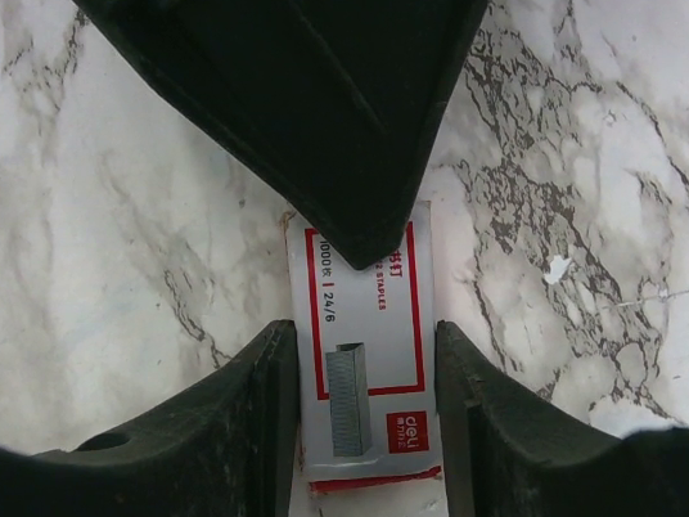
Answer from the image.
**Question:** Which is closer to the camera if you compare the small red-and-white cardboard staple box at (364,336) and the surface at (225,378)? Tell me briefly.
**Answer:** The surface at (225,378) is nearer.

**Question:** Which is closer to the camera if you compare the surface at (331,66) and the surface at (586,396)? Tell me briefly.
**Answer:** The surface at (331,66) is nearer.

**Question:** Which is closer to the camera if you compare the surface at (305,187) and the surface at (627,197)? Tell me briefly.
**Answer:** The surface at (305,187) is nearer.

